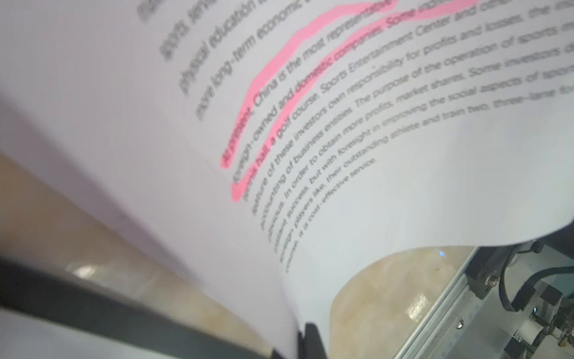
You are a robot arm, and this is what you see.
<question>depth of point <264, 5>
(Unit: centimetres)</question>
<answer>7.6 centimetres</answer>
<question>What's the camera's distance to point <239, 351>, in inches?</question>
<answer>5.1 inches</answer>
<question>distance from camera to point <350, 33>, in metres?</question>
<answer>0.091 metres</answer>
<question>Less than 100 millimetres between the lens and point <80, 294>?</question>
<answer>yes</answer>
